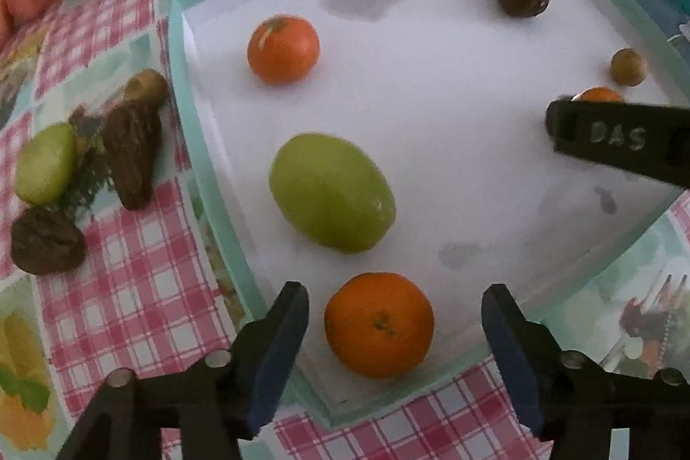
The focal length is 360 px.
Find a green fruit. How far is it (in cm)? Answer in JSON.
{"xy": [332, 193], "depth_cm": 11.9}
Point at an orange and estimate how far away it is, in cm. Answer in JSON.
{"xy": [380, 319], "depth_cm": 11.1}
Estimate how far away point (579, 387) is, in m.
0.060
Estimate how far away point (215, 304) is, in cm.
13.9
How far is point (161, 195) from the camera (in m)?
0.152
